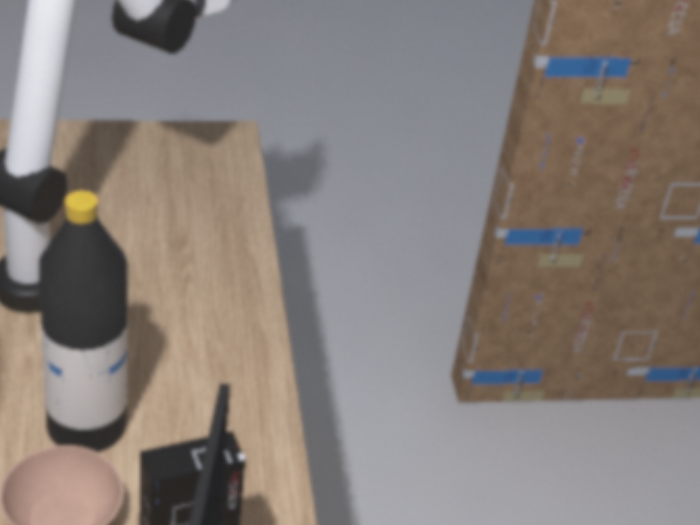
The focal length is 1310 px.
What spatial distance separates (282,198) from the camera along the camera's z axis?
2.77m

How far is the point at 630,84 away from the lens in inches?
77.16

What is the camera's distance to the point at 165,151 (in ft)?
6.02

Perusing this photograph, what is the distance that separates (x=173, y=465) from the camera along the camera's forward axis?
1171 millimetres

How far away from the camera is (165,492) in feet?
3.85

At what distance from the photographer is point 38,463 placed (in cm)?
134.5

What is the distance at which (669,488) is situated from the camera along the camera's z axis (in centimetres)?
227.4

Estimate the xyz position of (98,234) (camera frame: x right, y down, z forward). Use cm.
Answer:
(-24.2, -2.7, 124.9)

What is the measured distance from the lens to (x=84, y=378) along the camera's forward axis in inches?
52.20

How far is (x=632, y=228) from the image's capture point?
7.051 feet

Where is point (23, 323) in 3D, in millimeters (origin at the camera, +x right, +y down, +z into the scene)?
(-388, 73, 1540)

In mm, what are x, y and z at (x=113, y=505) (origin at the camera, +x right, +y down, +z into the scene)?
(-240, 246, 1323)
